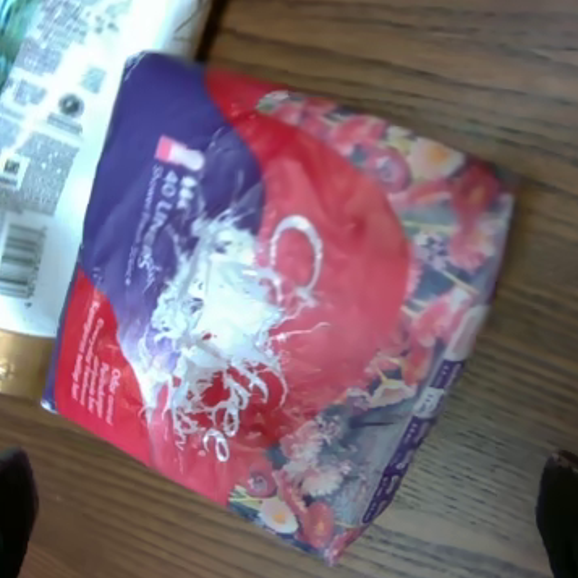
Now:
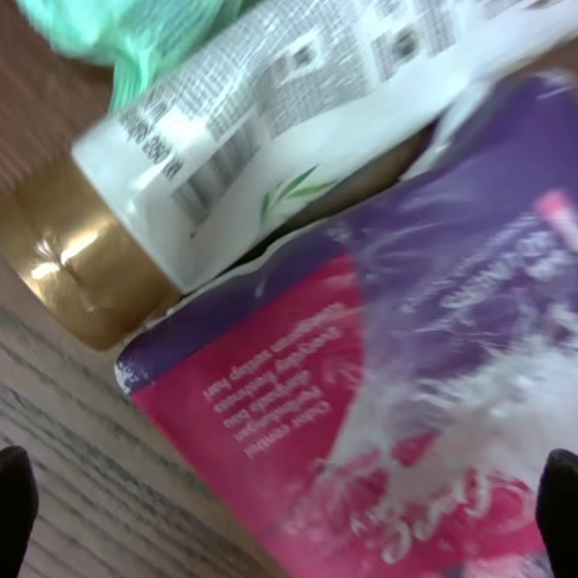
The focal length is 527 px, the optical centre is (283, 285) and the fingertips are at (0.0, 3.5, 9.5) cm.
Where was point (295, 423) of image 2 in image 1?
[111, 391]
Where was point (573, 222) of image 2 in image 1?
[183, 150]
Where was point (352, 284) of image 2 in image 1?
[92, 286]
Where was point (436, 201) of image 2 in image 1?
[103, 199]
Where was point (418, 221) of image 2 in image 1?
[105, 220]
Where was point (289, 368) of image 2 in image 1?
[90, 358]
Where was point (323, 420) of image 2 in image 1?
[125, 381]
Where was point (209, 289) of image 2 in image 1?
[61, 329]
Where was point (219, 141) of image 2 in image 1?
[0, 247]
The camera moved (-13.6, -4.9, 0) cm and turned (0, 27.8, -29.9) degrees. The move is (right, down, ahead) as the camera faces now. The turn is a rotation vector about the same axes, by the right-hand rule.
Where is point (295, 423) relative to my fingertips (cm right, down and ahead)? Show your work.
In image 1: (111, 391)
Lens distortion: small
Corrected for the turn = (111, 391) rotated by (0, -27.8, 29.9) degrees = (-296, 210)
Parallax in x = -296 - 295 = -591 px
Pixels from centre = -296 - 283 = -579 px
Depth = (focal length * move right - pixels from centre * move ahead) / parallax = (527 * (-13.6) - (-579) * 0) / (-591) = (-7167.2 - 0) / (-591) = -7167.2 / (-591) = 12.1 cm
Right of the camera = (x - centre x) * depth / focal length = (295 - 283) * 12.1 / 527 = 0.3 cm
Down from the camera = (y - centre y) * depth / focal length = (423 - 285) * 12.1 / 527 = 3.2 cm
From the fingertips = (right, down, depth) - fingertips = (0.3, 3.2, 12.1) - (0.0, 3.5, 9.5) = (0.3, -0.3, 2.6) cm
If I closed now, would that point be between the fingertips? no
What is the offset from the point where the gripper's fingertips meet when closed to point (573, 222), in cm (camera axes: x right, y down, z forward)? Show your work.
In image 1: (183, 150)
Lens distortion: small
Corrected for the turn = (183, 150) rotated by (0, -27.8, 29.9) degrees = (-12, 10)
Parallax in x = -12 - 573 = -585 px
Pixels from centre = -12 - 283 = -295 px
Depth = (focal length * move right - pixels from centre * move ahead) / parallax = (527 * (-13.6) - (-295) * 0) / (-585) = (-7167.2 - 0) / (-585) = -7167.2 / (-585) = 12.3 cm
Right of the camera = (x - centre x) * depth / focal length = (573 - 283) * 12.3 / 527 = 6.8 cm
Down from the camera = (y - centre y) * depth / focal length = (222 - 285) * 12.3 / 527 = -1.5 cm
From the fingertips = (right, down, depth) - fingertips = (6.8, -1.5, 12.3) - (0.0, 3.5, 9.5) = (6.8, -5.0, 2.8) cm
If I closed now, would that point be between the fingertips? no
